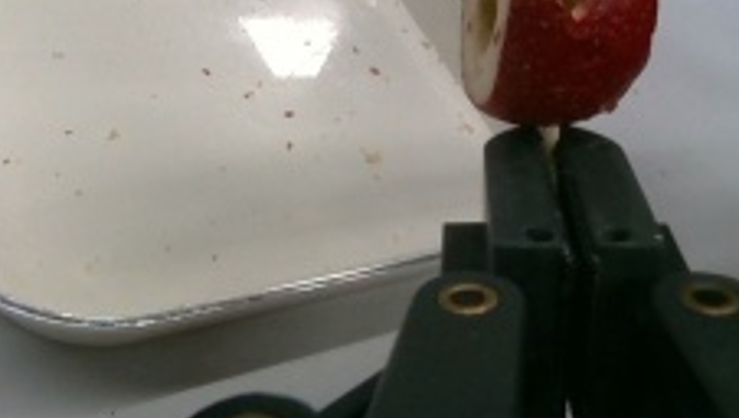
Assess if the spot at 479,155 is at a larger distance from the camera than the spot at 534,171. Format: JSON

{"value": true}

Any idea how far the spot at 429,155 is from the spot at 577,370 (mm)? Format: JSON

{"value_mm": 127}

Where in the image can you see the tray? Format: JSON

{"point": [142, 83]}

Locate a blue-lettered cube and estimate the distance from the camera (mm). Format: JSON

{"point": null, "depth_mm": null}

